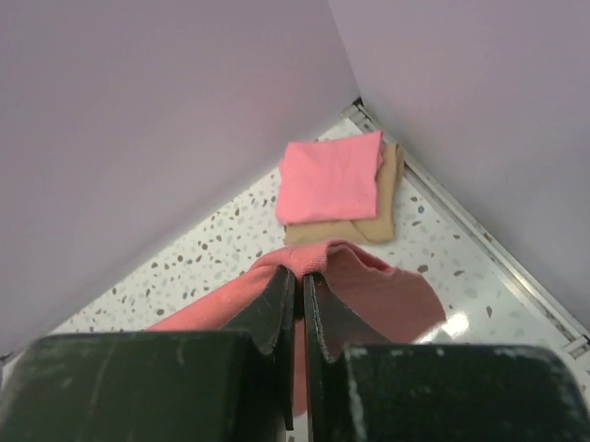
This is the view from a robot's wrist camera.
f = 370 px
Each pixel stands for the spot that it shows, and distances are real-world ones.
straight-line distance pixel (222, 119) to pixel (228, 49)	14.1 cm.
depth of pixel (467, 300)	58.9 cm.
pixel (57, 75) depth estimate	58.6 cm.
